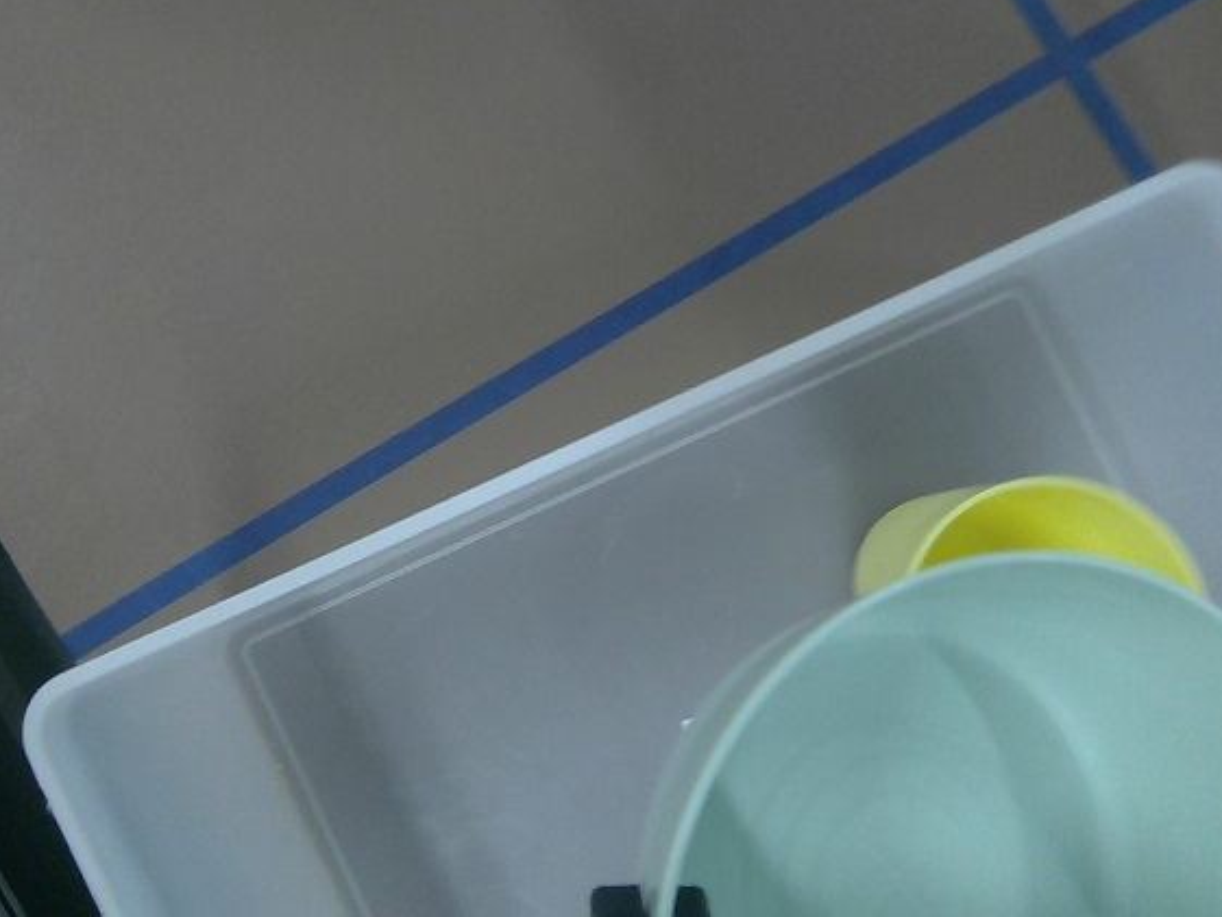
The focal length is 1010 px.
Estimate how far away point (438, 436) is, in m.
0.340
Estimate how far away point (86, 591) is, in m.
0.338
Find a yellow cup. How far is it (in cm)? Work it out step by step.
Location: (1077, 515)
Edge pixels: (867, 537), (1174, 535)
Apparent span = sqrt((1174 - 867)^2 + (537 - 535)^2) = 307 px
True span ≈ 8.8 cm
Distance from the camera = focal length * true span / apparent span = 1010 * 8.8 / 307 = 29.0 cm
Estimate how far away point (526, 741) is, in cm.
33.3
